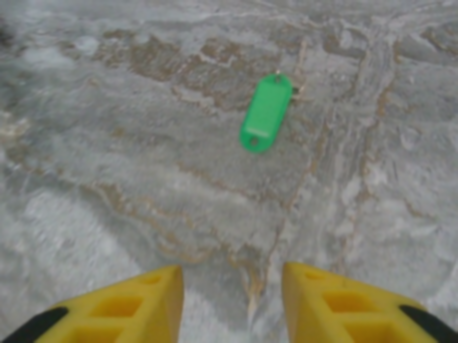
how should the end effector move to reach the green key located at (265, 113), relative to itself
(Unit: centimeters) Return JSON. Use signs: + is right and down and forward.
{"right_cm": 2.0, "down_cm": -3.3, "forward_cm": 9.4}

